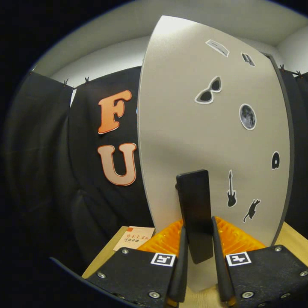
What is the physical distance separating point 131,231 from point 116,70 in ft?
3.97

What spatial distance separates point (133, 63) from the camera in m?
0.84

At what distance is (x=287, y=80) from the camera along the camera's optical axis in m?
0.53

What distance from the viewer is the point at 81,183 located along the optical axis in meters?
0.91

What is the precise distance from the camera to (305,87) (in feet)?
1.48

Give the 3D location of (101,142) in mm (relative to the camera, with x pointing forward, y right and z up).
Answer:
(856, -342, 82)

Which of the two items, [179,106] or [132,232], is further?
[132,232]

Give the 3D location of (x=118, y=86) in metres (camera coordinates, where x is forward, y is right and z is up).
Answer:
(0.815, -0.272, 0.499)

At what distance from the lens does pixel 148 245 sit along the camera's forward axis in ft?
0.29

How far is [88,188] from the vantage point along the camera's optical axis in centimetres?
90.8

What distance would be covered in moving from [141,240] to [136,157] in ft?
1.64

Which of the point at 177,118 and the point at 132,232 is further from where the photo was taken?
the point at 132,232

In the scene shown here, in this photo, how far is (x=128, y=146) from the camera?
79.8cm

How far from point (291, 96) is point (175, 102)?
41.35 inches

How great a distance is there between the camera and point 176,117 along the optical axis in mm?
139

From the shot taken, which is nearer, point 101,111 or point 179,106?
point 179,106

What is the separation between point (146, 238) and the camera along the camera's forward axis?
1.855 ft

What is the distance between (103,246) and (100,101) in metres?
1.17

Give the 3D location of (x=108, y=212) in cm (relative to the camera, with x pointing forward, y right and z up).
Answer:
(88.5, -35.5, -44.5)

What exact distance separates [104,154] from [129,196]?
32.8 cm

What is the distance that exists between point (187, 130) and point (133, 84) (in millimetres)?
812
